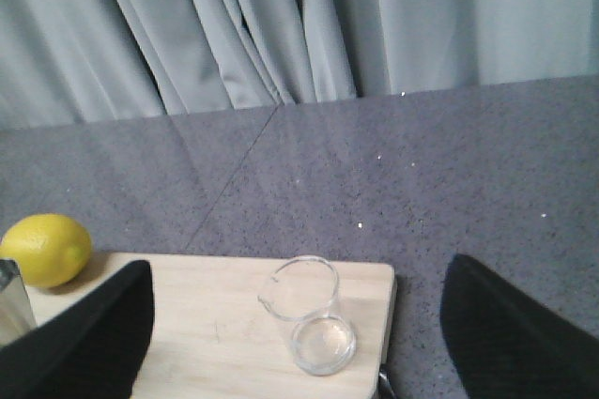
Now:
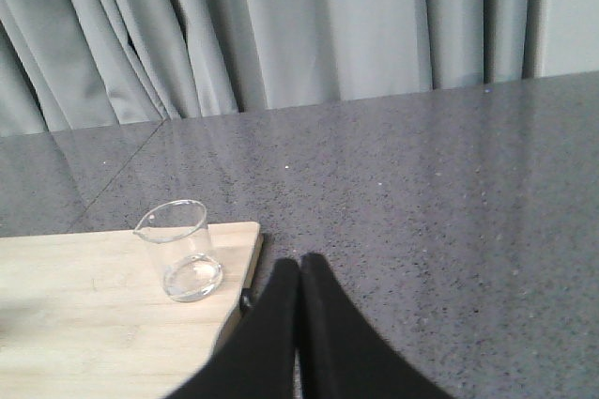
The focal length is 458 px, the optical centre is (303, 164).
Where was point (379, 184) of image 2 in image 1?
[542, 216]
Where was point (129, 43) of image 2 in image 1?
[242, 23]
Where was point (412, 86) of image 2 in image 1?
[578, 67]
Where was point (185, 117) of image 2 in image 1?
[299, 103]
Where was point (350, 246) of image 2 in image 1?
hidden
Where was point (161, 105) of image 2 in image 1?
[275, 89]
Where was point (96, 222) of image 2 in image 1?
[215, 236]
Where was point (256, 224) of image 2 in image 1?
[390, 269]
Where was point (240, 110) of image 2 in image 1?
[359, 94]
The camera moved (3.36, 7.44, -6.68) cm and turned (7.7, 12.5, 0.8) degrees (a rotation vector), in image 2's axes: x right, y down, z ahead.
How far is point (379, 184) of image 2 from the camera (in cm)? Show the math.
Match in image 1: (542, 216)
Lens distortion: small
With the camera's turn undone = (542, 216) rotated by (-7.7, -12.5, -0.8) degrees = (431, 270)
Parallax in y = 270 - 184 = 86 px
Pixels from centre = 270 - 164 = 106 px
Depth = (focal length · move down - pixels from centre · move ahead) / parallax = (458 · 7.44 - 106 · (-6.68)) / 86 = (3407.52 - (-708.08)) / 86 = 4115.6 / 86 = 47.9 cm
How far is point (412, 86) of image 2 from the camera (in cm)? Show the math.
Match in image 1: (578, 67)
Lens distortion: small
With the camera's turn undone = (578, 67) rotated by (-7.7, -12.5, -0.8) degrees = (452, 133)
Parallax in y = 133 - 86 = 47 px
Pixels from centre = 133 - 164 = -31 px
Depth = (focal length · move down - pixels from centre · move ahead) / parallax = (458 · 7.44 - (-31) · (-6.68)) / 47 = (3407.52 - 207.08) / 47 = 3200.44 / 47 = 68.1 cm
